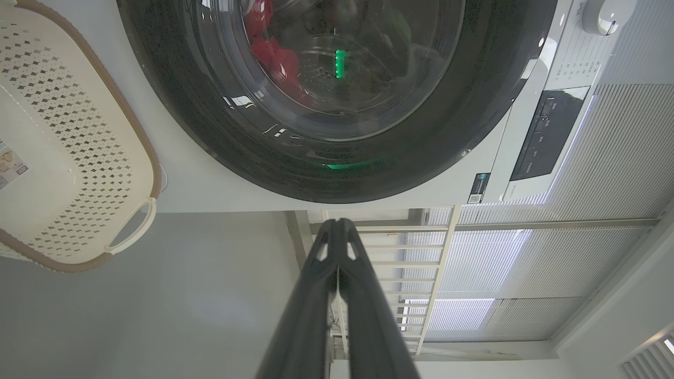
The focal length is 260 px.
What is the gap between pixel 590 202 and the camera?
1382 millimetres

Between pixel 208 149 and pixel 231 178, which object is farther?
pixel 231 178

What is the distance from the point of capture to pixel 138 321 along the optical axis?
1.677 feet

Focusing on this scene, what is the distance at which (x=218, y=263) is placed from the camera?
0.83 metres

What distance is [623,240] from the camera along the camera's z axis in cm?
152.0

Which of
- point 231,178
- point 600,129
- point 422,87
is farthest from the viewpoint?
point 600,129

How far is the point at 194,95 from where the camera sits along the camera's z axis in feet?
1.06

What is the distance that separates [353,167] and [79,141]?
0.42 meters

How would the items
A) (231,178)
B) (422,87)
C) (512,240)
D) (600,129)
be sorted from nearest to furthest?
(422,87)
(231,178)
(600,129)
(512,240)

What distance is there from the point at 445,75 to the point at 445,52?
26 mm

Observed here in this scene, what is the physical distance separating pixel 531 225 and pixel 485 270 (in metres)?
0.46

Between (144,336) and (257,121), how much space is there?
0.53 m

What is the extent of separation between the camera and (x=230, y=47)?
33.5 centimetres

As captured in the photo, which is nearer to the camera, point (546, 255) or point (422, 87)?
point (422, 87)

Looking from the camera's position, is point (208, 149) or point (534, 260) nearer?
point (208, 149)

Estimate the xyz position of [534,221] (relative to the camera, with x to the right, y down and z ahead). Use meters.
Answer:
(1.174, 0.218, 1.499)

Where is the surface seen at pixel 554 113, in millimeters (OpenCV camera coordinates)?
(319, -103, 365)

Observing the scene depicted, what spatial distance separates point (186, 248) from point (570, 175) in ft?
5.72

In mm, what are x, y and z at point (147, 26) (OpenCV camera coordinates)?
(-215, -180, 282)

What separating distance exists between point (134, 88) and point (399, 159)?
39.3cm

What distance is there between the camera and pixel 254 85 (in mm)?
362

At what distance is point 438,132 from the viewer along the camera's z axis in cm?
34.9

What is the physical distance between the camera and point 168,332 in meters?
0.59
